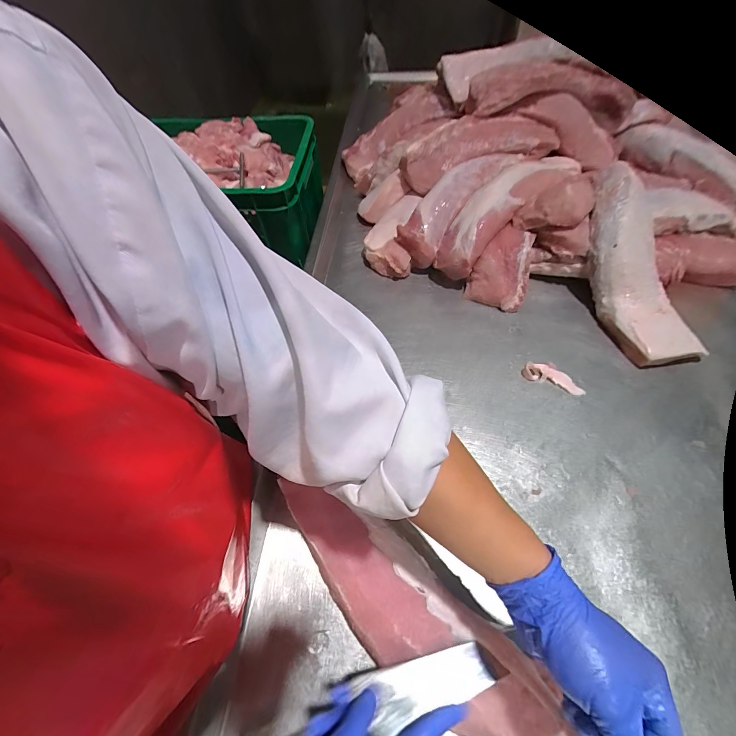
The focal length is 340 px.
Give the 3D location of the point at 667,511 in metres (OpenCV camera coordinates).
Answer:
(0.433, 0.208, 0.491)

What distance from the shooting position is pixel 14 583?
0.15 metres

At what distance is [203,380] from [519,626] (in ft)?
1.02

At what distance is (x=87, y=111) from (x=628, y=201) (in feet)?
2.99

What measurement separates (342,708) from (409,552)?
6.26 inches

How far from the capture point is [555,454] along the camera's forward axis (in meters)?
0.54

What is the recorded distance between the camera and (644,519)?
48.3 centimetres

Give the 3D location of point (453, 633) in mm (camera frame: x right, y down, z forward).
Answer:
(91, 283, 362)

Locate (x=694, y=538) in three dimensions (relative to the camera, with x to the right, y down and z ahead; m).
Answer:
(0.453, 0.237, 0.471)

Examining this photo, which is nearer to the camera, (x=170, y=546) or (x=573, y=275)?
(x=170, y=546)

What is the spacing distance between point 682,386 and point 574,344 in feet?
0.63

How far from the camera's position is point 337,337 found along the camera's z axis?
250 millimetres

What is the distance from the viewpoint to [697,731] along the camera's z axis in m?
0.36

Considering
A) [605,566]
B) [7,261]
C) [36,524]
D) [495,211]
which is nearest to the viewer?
[7,261]

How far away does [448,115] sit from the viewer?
41.18 inches

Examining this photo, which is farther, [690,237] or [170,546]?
[690,237]

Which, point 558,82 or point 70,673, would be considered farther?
point 558,82

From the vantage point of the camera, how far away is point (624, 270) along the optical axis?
0.70m

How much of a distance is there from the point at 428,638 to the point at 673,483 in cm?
44.4

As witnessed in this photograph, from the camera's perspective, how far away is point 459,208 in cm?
78.5

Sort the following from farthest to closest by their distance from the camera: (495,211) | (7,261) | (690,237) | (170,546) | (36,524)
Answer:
(690,237), (495,211), (170,546), (36,524), (7,261)

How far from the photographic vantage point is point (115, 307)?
160 millimetres

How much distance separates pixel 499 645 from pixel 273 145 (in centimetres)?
102.0
